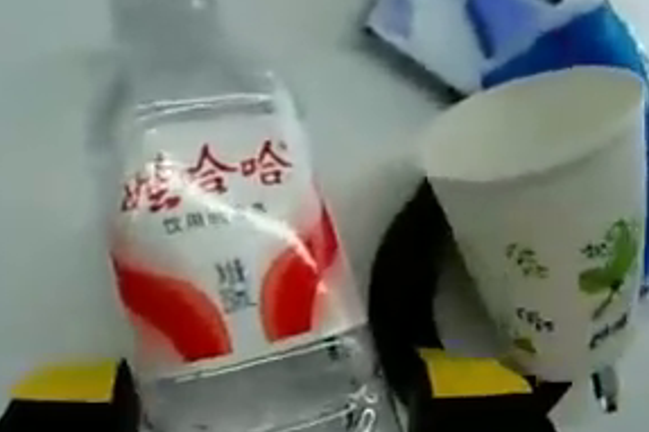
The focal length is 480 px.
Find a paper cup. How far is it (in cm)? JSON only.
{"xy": [568, 184], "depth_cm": 8.7}
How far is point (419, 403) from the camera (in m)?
0.082
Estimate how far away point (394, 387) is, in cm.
13.4
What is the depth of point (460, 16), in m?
0.206
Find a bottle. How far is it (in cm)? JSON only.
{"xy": [263, 399], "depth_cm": 8.5}
